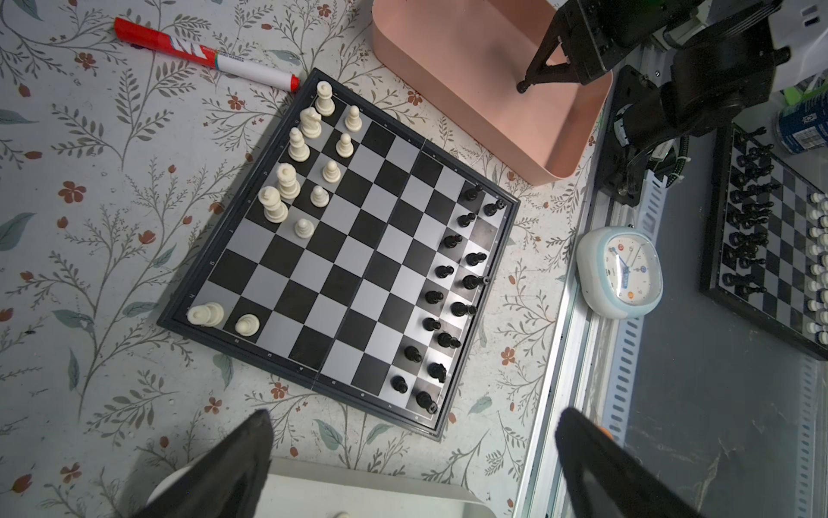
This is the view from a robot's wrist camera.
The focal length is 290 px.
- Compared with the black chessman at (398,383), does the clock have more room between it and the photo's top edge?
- No
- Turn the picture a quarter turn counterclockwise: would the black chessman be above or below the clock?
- Below
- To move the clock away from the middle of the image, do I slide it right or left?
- Right
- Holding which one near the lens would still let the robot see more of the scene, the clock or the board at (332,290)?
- The clock
